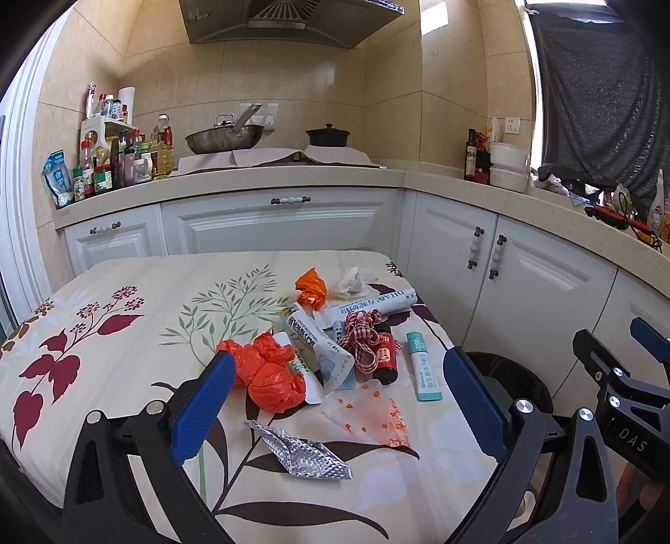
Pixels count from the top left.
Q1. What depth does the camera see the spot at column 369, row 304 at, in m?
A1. Looks like 0.317 meters.

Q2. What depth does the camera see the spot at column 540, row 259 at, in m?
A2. Looks like 0.452 meters.

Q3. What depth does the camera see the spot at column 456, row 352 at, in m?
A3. Looks like 0.101 meters.

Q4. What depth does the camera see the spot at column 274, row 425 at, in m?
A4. Looks like 0.179 meters.

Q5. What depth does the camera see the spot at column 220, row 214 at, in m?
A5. Looks like 0.675 meters.

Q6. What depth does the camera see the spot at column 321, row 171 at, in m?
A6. Looks like 0.720 meters.

